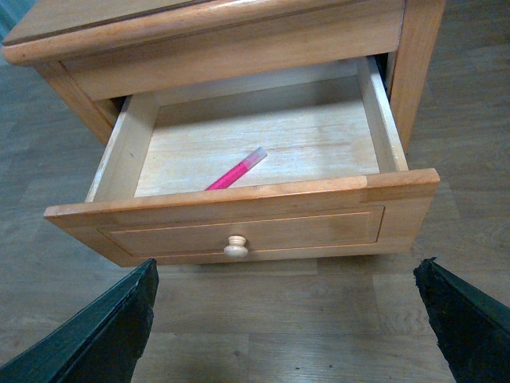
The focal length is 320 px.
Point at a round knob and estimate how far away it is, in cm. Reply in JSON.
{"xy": [236, 250], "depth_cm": 32.0}
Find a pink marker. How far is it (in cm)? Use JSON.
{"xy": [259, 155], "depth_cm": 43.4}
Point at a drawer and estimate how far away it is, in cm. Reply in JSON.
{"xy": [333, 191], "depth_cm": 25.7}
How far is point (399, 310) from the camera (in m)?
0.56
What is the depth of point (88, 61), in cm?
35.6
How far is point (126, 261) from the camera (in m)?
0.39
